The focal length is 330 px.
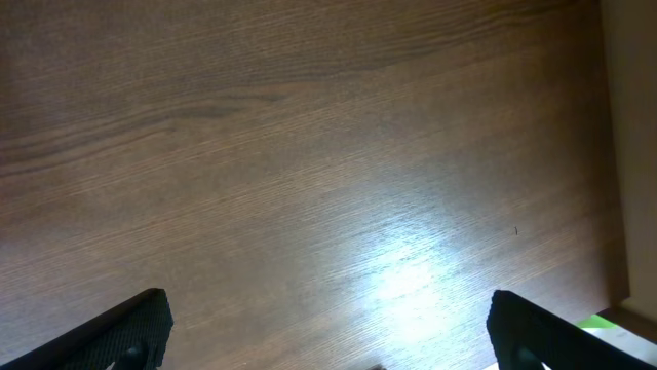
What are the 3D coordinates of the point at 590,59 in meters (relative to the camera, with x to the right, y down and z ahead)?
(0.306, -0.144, 0.380)

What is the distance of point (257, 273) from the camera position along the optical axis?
32.8 cm

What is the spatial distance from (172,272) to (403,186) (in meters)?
0.242

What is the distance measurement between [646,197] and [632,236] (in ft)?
0.197

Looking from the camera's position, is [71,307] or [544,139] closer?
[71,307]

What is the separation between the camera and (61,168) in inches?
10.98

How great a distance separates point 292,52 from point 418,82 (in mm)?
130

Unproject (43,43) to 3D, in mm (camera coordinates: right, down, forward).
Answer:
(-225, -112, 264)

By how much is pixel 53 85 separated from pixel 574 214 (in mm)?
559

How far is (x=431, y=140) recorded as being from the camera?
34.9 cm

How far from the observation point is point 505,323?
86 mm

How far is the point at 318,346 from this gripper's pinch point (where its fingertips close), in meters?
0.295

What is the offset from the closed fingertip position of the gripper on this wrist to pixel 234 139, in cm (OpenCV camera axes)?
(-8.3, -7.6, 21.1)

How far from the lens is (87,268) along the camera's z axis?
0.295 m

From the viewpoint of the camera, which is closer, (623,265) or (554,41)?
(554,41)

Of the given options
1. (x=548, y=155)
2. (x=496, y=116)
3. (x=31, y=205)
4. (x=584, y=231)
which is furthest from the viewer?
(x=584, y=231)

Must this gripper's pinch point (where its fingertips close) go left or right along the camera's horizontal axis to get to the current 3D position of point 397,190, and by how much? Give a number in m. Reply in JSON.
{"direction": "right", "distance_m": 0.076}

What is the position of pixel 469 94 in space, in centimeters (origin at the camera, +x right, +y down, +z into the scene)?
(15.3, -9.5, 35.1)

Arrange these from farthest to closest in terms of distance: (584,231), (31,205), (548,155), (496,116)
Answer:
(584,231) → (548,155) → (496,116) → (31,205)

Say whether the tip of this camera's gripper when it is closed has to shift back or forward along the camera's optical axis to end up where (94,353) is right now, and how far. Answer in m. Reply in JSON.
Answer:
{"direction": "back", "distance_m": 0.029}

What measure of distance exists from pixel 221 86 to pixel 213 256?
0.158m

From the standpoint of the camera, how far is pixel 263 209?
32.1 centimetres

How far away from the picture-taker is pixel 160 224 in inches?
11.92

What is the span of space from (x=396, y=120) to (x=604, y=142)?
277 millimetres

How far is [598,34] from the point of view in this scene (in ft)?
1.240

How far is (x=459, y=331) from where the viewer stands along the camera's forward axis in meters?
0.392

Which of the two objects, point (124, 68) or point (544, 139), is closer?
point (124, 68)
